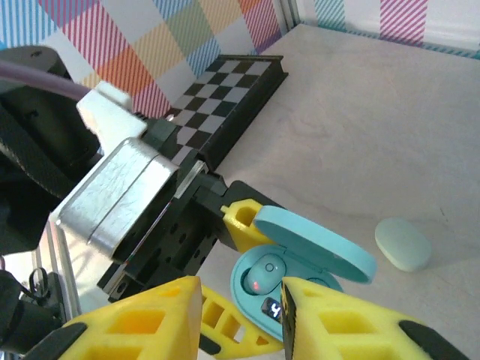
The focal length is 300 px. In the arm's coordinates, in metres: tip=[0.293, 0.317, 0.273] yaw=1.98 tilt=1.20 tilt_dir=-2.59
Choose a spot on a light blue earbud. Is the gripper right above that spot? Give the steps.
Light blue earbud: at (267, 271)
Going straight down, the gripper lands: below the picture
Error right in the picture: about -0.003 m
Error up in the picture: about 0.029 m
Picture right, in the arm's axes = (cos(yaw), sin(yaw)) = (cos(1.98), sin(1.98)) = (-0.398, 0.917)
Picture up, in the arm's axes = (-sin(yaw), cos(yaw)) = (-0.917, -0.398)
Move = error right * picture right + error up * picture up = -0.003 * (-0.398, 0.917) + 0.029 * (-0.917, -0.398) = (-0.025, -0.014) m
Goal = tip + move = (0.293, 0.317) + (-0.025, -0.014) = (0.268, 0.303) m
Length of the move = sqrt((-0.025)^2 + (-0.014)^2) = 0.029 m
Lined up (within 0.02 m)? 0.029 >= 0.02, so no
